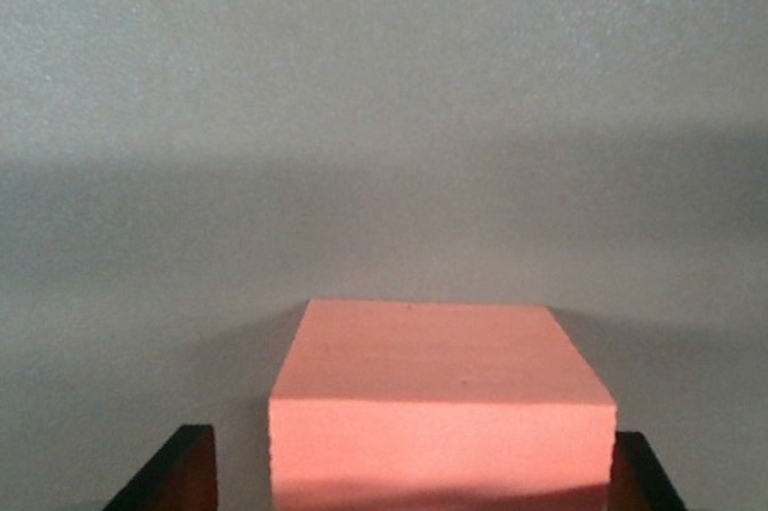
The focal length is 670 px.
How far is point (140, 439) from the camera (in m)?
0.17
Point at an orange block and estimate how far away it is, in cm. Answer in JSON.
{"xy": [443, 432], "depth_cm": 11.8}
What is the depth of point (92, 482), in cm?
17.4
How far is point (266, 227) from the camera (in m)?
0.17
